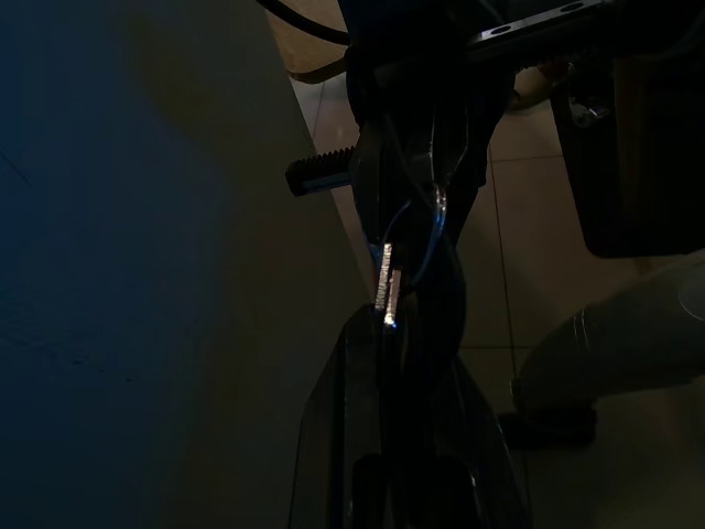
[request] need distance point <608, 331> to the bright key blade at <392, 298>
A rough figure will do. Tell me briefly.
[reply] As the crow flies, point <608, 331> to the bright key blade at <392, 298> is 0.44 m.
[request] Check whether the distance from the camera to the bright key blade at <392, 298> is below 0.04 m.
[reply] no
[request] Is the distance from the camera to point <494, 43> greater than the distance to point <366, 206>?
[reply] yes
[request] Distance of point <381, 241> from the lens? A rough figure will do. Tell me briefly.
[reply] The estimated depth of point <381, 241> from the camera is 0.10 m.
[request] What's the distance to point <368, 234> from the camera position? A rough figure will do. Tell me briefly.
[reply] The depth of point <368, 234> is 0.10 m.
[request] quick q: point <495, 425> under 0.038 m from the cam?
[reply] no
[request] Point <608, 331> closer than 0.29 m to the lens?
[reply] no
